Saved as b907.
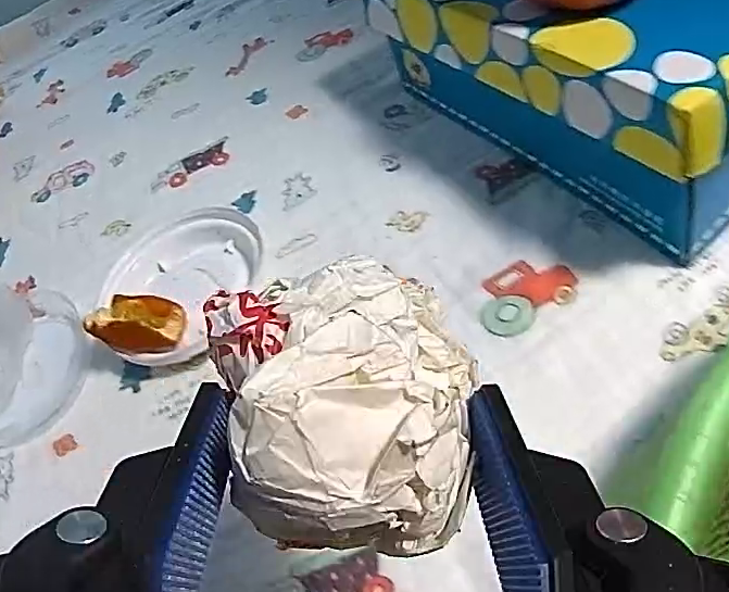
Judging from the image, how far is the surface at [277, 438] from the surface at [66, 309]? approximately 30.2 cm
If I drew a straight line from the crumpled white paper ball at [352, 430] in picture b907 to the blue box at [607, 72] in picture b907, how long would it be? approximately 18.4 cm
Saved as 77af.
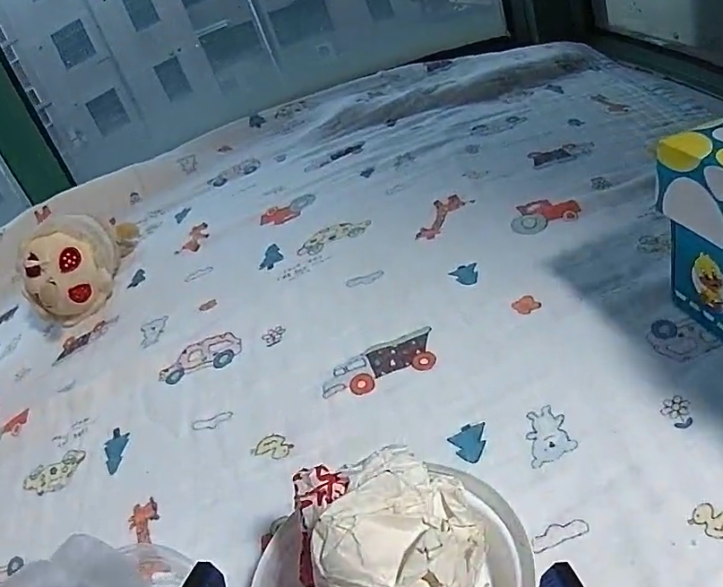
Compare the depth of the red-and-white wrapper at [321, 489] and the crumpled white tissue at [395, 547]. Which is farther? the red-and-white wrapper
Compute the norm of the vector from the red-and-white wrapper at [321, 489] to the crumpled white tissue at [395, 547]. approximately 2.9 cm
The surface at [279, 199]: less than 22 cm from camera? no
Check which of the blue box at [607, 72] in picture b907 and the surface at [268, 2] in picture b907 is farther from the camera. the surface at [268, 2] in picture b907
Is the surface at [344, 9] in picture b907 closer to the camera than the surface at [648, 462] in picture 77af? no
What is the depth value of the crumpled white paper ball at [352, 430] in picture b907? approximately 9.5 cm
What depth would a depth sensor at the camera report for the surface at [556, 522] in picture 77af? approximately 16.7 cm
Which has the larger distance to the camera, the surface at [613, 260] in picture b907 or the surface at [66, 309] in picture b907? the surface at [66, 309] in picture b907
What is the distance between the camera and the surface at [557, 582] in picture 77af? approximately 9.4 cm
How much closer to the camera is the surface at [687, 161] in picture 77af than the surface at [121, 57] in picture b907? 38.2 cm
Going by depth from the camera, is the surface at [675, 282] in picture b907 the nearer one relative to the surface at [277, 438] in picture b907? no
